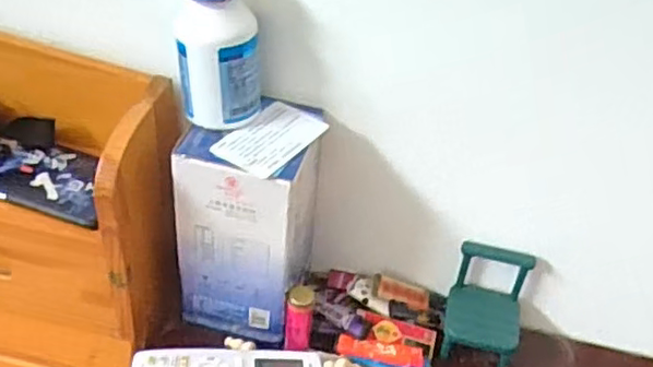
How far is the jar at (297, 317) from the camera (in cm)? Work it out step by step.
Edges: (302, 284), (296, 350)
Real span ≈ 5.8 cm
Span in pixels = √((302 - 296)² + (350 - 284)²) = 66 px
Focal length ≈ 700 px
Distance from the camera = focal length · real span / span in pixels = 700 · 5.8 / 66 = 61.5 cm
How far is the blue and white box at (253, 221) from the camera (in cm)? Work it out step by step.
Edges: (226, 132), (226, 332)
Real span ≈ 17.6 cm
Span in pixels = 332 - 132 = 200 px
Distance from the camera = focal length · real span / span in pixels = 700 · 17.6 / 200 = 61.6 cm
